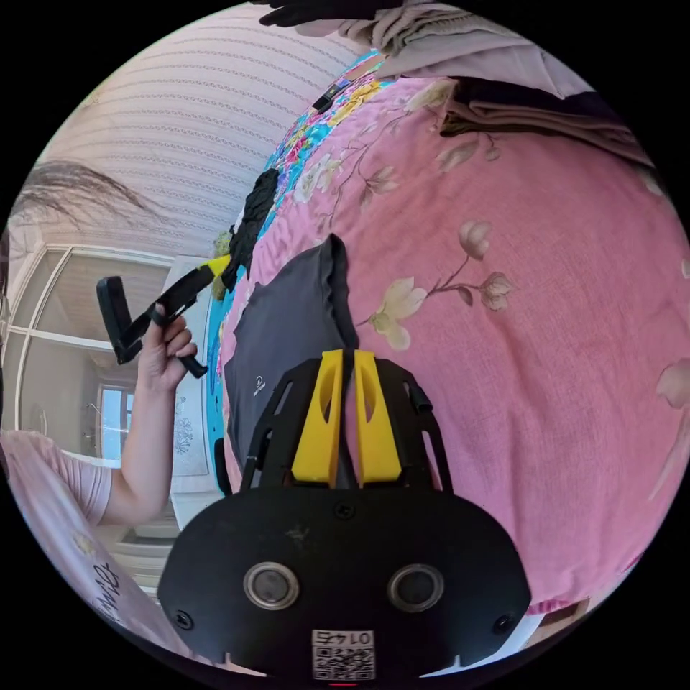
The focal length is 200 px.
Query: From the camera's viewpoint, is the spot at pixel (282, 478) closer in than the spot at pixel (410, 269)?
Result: yep
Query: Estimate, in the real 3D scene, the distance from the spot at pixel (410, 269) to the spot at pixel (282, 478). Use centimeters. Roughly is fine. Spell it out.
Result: sixteen centimetres
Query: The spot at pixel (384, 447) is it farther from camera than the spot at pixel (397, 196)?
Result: nope
